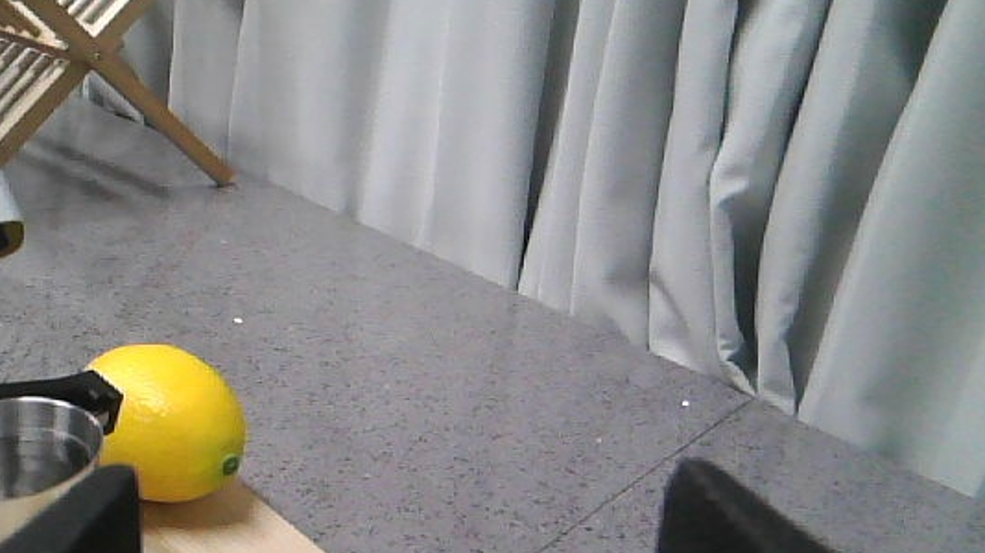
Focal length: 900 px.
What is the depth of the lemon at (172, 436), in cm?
39.8
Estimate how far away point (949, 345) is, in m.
0.535
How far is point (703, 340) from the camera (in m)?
0.619
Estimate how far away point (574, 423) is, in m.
0.549
